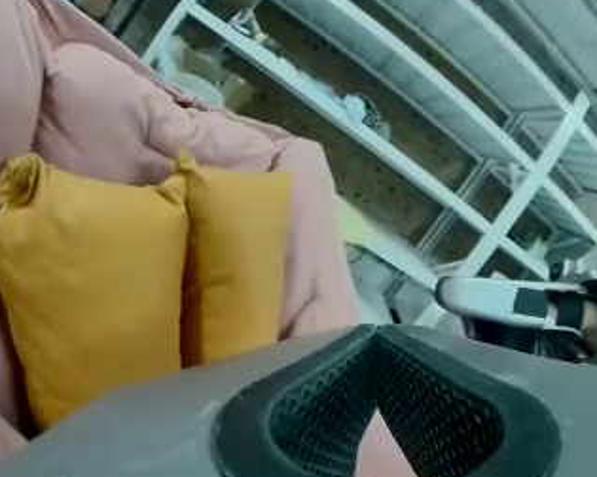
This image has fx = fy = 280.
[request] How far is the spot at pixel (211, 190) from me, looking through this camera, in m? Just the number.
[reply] 0.32
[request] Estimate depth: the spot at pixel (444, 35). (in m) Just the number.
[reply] 1.36
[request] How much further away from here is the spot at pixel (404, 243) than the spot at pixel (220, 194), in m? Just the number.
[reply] 1.58
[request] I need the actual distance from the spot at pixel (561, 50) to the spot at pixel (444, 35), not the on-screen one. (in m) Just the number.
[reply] 1.11
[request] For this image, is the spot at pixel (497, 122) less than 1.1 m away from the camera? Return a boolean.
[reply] false
